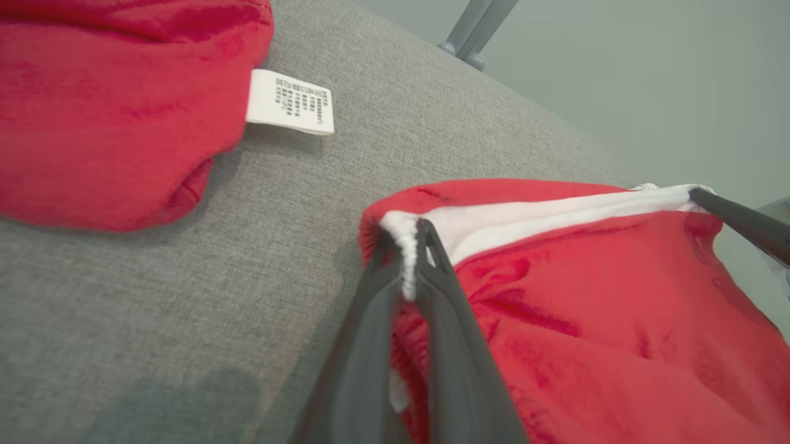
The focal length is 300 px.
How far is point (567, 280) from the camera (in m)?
0.15
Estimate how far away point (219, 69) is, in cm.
10.7
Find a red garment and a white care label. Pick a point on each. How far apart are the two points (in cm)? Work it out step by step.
Red garment: pixel (124, 71), depth ≈ 8.7 cm
White care label: pixel (289, 103), depth ≈ 11.5 cm
Gap in the image plane ≈ 4.1 cm
Depth gap = 11.5 - 8.7 = 2.8 cm
Straight-line distance = √(gap in the image plane² + depth gap²) = √(4.1² + 2.8²) = 5.0 cm
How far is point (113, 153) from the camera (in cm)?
7.6
